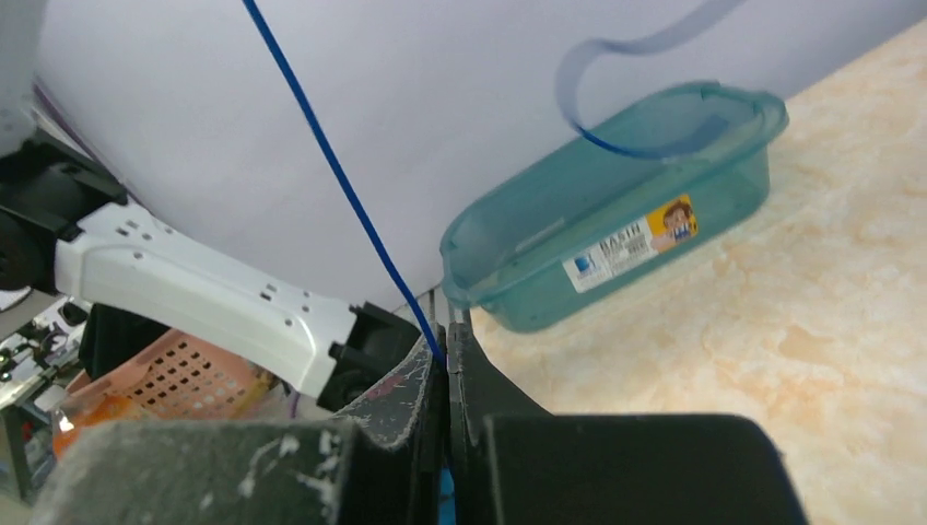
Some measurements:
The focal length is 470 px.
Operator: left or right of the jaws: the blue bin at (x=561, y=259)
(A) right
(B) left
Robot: A
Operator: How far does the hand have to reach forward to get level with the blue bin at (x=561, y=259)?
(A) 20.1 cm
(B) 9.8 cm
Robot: A
